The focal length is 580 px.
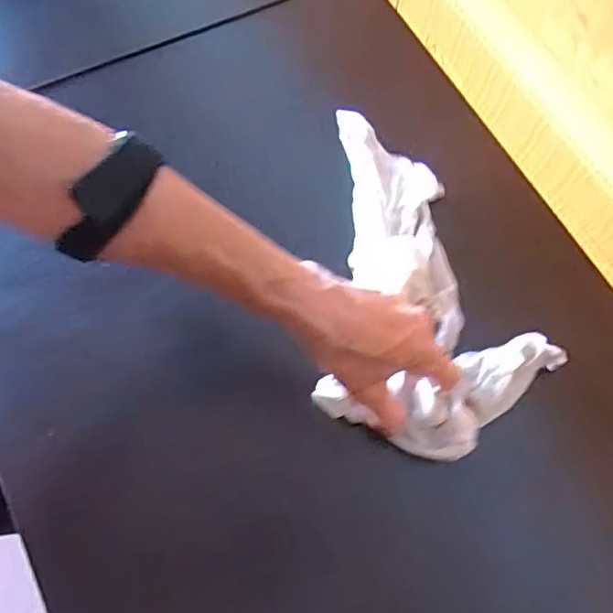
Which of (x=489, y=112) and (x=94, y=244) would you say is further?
(x=489, y=112)

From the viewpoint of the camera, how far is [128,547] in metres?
0.611

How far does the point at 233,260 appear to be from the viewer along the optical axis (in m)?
0.319

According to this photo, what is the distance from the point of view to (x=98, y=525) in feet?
2.010

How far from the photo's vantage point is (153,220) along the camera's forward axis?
29.3 cm

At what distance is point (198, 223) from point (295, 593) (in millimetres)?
452

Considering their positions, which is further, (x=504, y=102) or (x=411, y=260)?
(x=504, y=102)

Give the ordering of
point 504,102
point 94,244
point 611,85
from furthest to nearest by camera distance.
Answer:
1. point 504,102
2. point 611,85
3. point 94,244

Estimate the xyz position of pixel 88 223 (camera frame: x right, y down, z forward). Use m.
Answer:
(-0.109, -0.041, 0.287)

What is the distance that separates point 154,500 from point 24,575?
641mm

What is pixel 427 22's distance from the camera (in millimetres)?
578

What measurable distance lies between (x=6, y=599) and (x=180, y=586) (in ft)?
2.110

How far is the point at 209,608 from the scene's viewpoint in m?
0.596

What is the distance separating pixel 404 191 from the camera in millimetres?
508

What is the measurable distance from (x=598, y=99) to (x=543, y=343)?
18.8 cm

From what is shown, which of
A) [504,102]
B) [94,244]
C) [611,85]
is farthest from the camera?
[504,102]

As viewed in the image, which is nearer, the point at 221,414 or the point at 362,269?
the point at 362,269

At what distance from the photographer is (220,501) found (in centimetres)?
62.1

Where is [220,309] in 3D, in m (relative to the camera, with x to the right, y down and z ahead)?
(-0.081, 0.003, 0.539)

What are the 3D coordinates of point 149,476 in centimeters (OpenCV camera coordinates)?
(-16.7, 18.1, 61.4)

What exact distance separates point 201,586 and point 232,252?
0.436 meters

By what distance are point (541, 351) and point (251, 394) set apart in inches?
10.99

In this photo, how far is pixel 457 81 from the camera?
57.1cm
